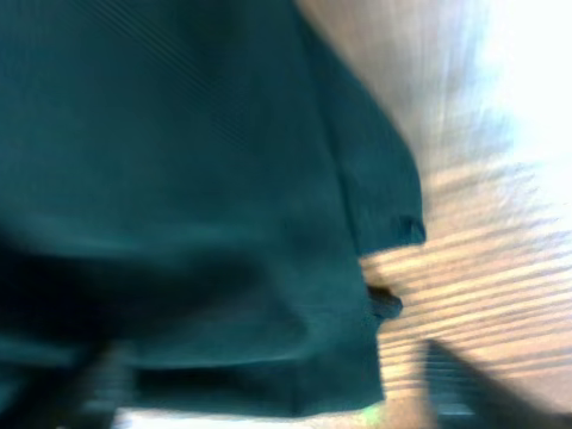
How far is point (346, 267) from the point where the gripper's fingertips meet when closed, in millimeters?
32

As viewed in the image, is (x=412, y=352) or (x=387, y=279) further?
(x=412, y=352)

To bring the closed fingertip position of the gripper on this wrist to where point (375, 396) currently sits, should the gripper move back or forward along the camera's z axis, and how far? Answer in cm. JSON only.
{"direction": "forward", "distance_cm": 4.5}

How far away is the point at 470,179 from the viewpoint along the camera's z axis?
9.9cm

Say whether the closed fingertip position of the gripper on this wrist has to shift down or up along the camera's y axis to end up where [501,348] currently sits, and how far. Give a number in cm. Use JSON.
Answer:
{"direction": "down", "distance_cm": 2.3}

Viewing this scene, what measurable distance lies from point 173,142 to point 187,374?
8.1cm

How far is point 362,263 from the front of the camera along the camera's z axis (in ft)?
0.40

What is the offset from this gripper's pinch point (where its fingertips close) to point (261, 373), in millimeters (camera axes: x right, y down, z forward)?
(-7, 21, 39)

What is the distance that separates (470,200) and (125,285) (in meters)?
0.10

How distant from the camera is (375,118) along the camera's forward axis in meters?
0.08

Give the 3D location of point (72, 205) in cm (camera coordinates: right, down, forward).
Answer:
(-4.9, -0.2, 8.7)

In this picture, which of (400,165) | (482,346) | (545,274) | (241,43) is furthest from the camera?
(482,346)

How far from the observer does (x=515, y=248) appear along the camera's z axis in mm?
118

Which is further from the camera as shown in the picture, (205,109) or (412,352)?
(412,352)

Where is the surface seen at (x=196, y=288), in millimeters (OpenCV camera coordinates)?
(-26, 21, 111)

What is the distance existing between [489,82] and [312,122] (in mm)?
38

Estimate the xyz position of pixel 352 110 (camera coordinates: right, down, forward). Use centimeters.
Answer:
(1.4, -2.2, 8.0)

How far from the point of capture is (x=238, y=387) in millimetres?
133

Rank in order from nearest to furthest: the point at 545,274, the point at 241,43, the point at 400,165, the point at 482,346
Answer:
the point at 241,43, the point at 400,165, the point at 545,274, the point at 482,346

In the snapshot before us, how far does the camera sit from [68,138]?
78mm

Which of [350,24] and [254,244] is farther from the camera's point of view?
[254,244]

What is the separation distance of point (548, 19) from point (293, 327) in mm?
102

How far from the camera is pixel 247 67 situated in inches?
2.80

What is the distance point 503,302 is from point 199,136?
0.403ft

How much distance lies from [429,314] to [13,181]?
5.37 inches

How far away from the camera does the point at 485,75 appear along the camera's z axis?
79 mm

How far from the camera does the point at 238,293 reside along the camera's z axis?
114 mm
